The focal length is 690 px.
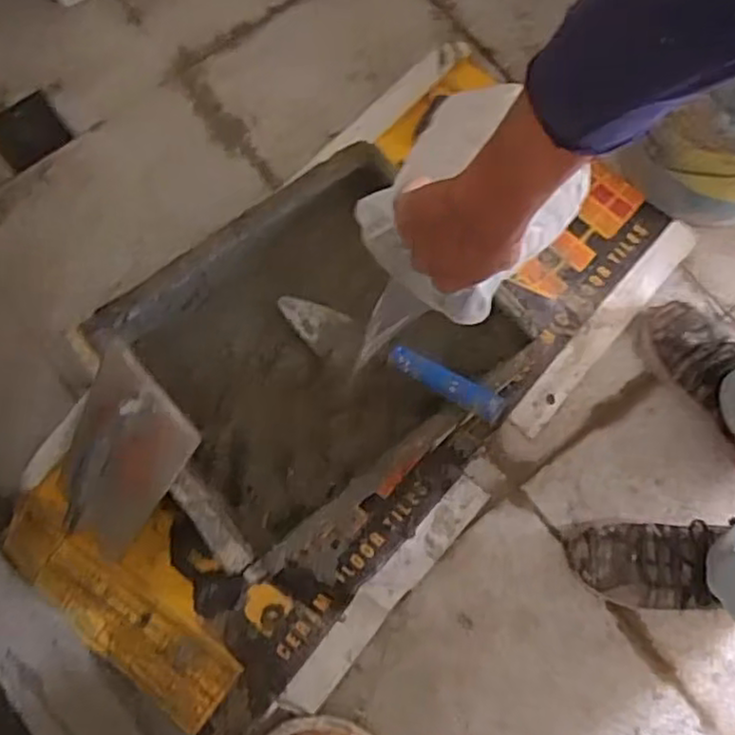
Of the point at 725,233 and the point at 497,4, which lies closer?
the point at 725,233

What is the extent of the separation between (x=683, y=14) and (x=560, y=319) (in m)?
0.686

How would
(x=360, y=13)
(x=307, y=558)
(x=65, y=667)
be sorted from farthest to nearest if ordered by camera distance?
(x=360, y=13) → (x=307, y=558) → (x=65, y=667)

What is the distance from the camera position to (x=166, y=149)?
103.5cm

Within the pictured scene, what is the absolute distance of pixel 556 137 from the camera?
14.84 inches

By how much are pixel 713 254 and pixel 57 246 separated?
950 mm

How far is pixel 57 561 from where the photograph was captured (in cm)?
86.7

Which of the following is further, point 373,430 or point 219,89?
point 219,89

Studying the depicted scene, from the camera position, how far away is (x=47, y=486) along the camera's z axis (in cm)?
89.2

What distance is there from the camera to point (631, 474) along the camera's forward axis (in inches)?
36.43

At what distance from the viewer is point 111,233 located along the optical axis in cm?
100.1

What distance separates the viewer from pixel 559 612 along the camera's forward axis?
884 millimetres

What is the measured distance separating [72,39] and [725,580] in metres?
1.154

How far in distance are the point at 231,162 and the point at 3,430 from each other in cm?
50.0

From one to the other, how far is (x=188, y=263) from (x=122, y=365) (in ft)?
0.703

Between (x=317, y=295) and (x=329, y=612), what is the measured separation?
41.4cm

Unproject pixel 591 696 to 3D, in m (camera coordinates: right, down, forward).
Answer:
(0.280, 0.412, 0.861)

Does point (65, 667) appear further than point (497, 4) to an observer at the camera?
No

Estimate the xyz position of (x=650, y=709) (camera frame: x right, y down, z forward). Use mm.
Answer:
(353, 426, 857)

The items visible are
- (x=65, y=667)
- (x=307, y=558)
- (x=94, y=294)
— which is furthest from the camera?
(x=94, y=294)

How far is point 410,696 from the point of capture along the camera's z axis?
851 mm

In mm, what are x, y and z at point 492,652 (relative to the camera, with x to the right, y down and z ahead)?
(158, 361, 871)

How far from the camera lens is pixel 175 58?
1060mm
